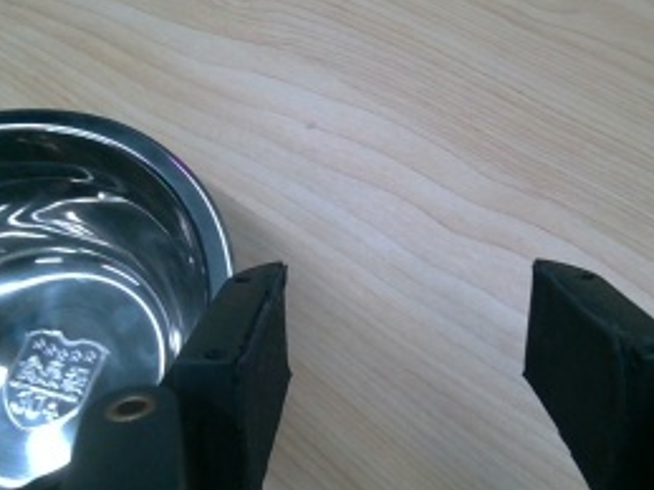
I'd like to know the distance between pixel column 501, row 145 and pixel column 428, row 92. Use millimetres. A rough figure will do. Leave out the unit.
38
Which object, pixel column 119, row 311 or pixel column 428, row 92, has more distance to the camera?
pixel column 428, row 92
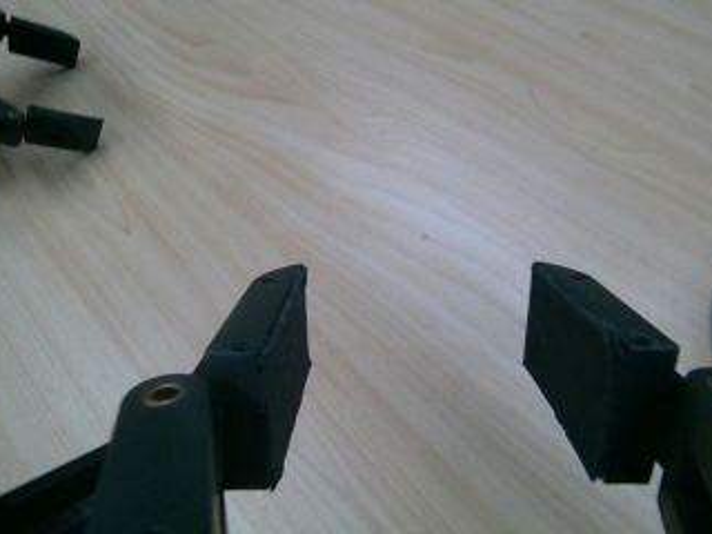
I'd like to know the distance between pixel column 357, row 150 and pixel column 655, row 250. Use millimetres. A rough figure will do. Leave out the unit.
169
Which object, pixel column 699, row 208 or pixel column 288, row 165, has more distance to the camera?
pixel column 288, row 165
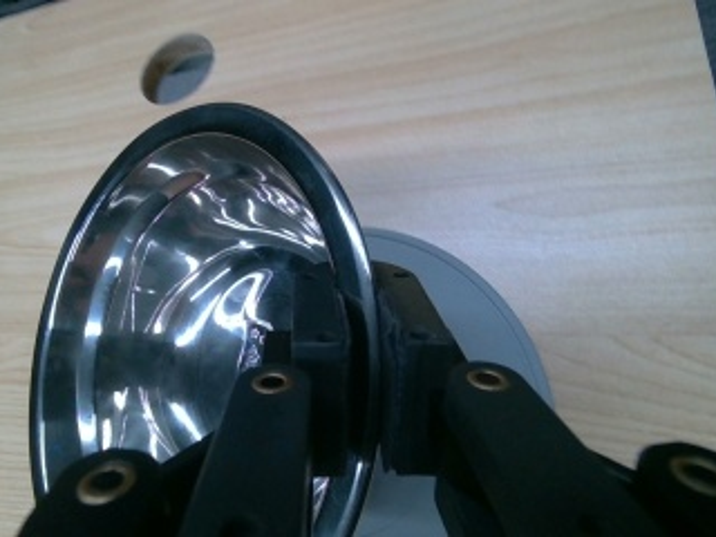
I'd like to know the distance between pixel column 215, row 63 and pixel column 714, row 164. Use millimetres. A rough figure will do. Leave out the unit.
237
Which object, pixel column 287, row 280 or pixel column 688, row 242, has more distance to the camera?
pixel column 688, row 242
